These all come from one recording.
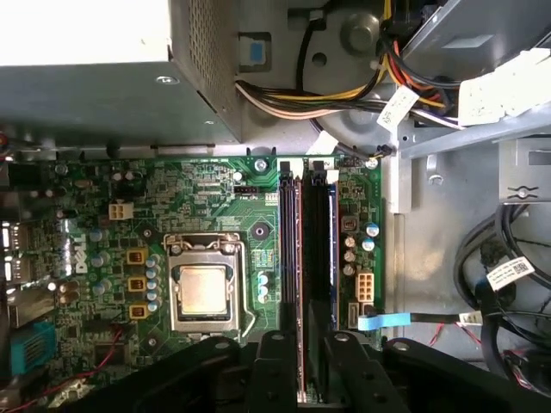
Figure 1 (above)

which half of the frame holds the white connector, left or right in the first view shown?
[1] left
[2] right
1
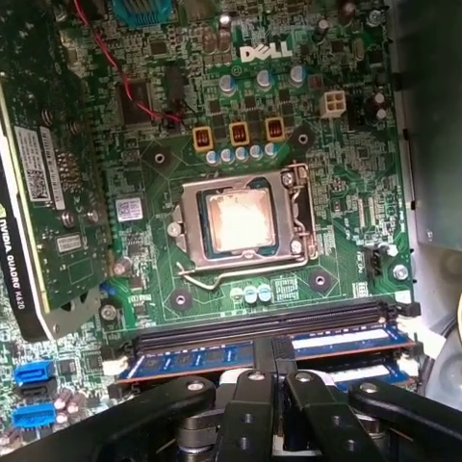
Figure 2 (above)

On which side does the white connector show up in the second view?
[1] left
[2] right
2
